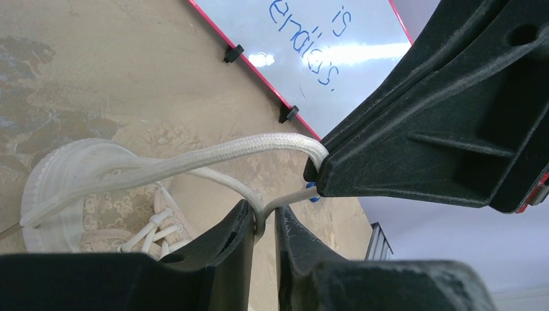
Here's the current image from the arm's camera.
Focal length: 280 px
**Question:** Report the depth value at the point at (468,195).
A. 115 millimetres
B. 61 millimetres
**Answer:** A

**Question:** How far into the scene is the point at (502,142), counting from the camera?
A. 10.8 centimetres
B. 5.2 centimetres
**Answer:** A

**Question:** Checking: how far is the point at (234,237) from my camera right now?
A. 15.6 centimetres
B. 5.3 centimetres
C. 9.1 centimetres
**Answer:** C

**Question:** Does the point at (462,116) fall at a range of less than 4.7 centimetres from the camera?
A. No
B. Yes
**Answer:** A

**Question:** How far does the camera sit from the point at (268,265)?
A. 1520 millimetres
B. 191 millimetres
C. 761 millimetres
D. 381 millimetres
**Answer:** D

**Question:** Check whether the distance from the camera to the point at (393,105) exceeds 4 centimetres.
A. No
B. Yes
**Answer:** B

